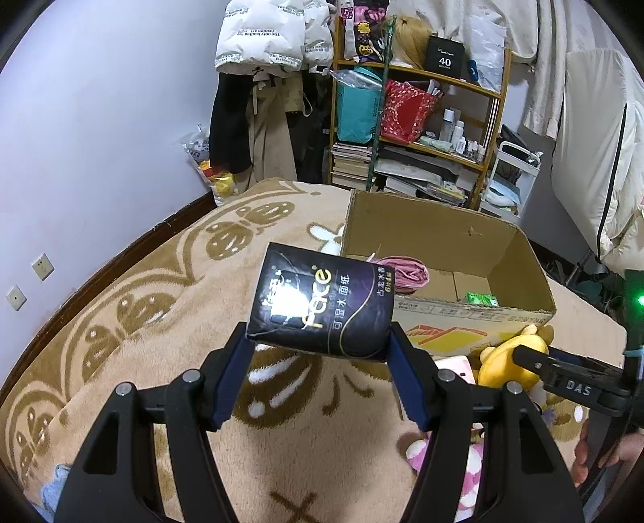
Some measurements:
Q: Seen through the back of a slide of this image, which side holds the cardboard box at [470, 251], right or left?
A: left
Q: If the aim is to nudge the yellow plush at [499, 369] so it ends up further from the dark tissue pack, should the gripper contact the yellow plush on its right or left side from the camera's perspective?
A: left
Q: Cutting a taut straight cable from the camera to each object, which object, the yellow plush or the dark tissue pack, gets the shorter cable?
A: the dark tissue pack
